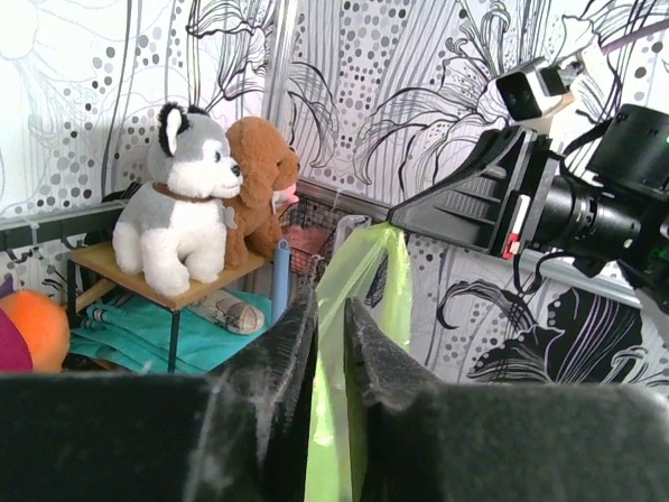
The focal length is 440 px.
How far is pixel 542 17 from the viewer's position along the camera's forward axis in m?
0.694

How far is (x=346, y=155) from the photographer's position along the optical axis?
0.919 metres

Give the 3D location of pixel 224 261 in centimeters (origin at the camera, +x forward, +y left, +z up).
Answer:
(64.9, 16.4, -1.6)

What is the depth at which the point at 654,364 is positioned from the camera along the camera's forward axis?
2.439ft

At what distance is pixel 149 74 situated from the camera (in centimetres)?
66.9

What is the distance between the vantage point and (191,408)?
1.33 inches

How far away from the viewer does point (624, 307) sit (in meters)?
0.743

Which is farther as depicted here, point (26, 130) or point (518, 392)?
point (26, 130)

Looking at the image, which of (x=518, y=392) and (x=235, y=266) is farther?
(x=235, y=266)

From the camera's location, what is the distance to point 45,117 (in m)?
0.556

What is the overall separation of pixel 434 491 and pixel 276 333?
7.2 centimetres

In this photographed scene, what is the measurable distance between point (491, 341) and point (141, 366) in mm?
648

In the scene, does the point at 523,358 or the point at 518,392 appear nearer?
the point at 518,392

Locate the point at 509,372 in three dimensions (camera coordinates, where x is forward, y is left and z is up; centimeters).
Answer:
(87.5, -35.5, -24.7)

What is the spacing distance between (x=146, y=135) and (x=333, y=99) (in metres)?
0.383

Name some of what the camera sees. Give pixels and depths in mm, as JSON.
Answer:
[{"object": "grey-and-white husky toy", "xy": [182, 205], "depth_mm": 558}]

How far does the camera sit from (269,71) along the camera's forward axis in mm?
912

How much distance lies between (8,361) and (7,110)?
0.295 metres
